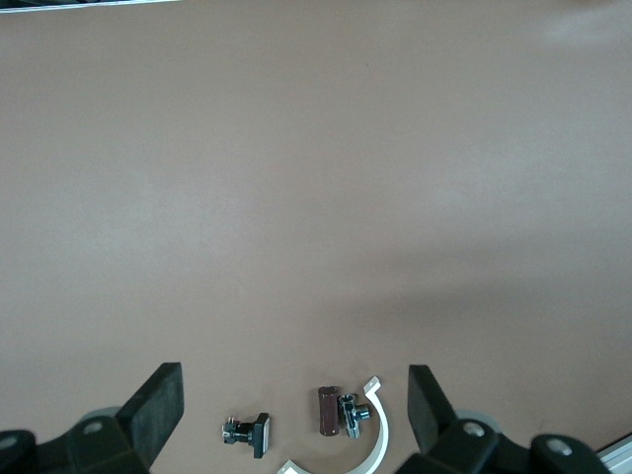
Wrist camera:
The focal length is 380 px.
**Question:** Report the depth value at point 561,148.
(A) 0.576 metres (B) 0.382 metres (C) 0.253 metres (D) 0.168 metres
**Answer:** A

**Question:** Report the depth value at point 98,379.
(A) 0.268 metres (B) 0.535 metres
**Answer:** B

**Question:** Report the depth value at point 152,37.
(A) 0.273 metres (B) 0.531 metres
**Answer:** B

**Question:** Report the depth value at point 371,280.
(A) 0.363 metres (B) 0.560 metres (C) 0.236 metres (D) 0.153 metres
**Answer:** B

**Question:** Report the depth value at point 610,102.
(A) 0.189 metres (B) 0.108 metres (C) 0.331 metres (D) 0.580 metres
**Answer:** D

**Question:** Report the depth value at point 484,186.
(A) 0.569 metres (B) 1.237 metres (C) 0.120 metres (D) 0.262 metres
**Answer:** A

